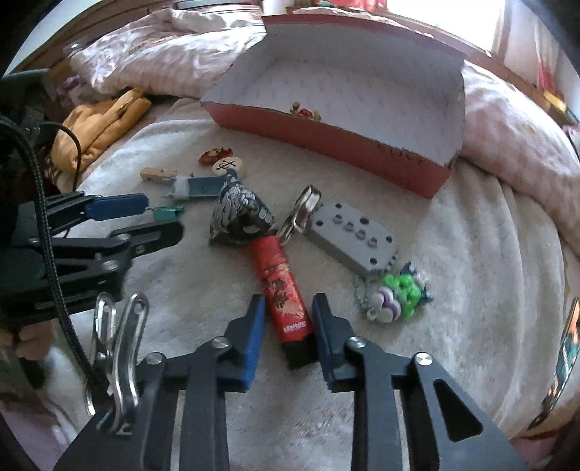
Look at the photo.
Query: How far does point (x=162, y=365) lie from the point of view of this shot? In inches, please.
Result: 2.4 inches
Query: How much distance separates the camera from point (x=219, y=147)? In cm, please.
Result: 23.0 centimeters
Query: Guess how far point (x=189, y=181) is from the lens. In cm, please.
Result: 17.4 centimeters
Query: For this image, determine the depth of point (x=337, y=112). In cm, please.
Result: 22.2 centimeters
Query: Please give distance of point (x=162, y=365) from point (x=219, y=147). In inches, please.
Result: 9.1 inches
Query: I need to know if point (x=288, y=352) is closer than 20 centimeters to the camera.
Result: yes
